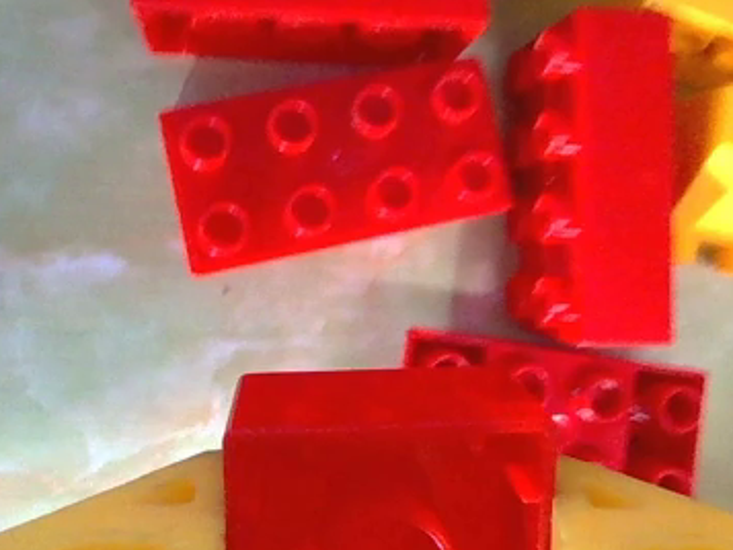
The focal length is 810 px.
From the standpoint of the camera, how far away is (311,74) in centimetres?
16.9

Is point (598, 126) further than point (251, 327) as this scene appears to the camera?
No

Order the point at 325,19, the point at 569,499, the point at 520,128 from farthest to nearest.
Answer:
the point at 520,128
the point at 325,19
the point at 569,499

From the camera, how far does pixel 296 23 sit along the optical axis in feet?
0.48

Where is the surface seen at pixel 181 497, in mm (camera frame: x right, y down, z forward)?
(-18, 22, 82)

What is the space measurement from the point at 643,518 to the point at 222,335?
10.8 cm

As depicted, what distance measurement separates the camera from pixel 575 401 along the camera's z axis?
6.26 inches

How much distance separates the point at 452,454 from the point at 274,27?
100 millimetres

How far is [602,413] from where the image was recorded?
0.16 metres

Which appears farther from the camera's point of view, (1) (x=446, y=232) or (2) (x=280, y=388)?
(1) (x=446, y=232)

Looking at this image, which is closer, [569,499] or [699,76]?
[569,499]

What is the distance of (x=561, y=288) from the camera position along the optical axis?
0.15 m

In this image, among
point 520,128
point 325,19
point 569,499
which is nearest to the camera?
point 569,499

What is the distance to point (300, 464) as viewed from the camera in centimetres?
7.5

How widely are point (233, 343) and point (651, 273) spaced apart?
0.09 m

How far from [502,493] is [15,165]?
126 mm

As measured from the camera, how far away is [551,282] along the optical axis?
15.6 centimetres

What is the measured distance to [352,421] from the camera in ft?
0.25

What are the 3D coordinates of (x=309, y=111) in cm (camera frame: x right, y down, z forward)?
(-1.1, -3.0, 14.8)

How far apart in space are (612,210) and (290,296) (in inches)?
2.66

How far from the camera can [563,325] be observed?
0.15m

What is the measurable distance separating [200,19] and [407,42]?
0.04m

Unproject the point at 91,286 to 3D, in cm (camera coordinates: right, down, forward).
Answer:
(-5.5, 0.2, 16.4)
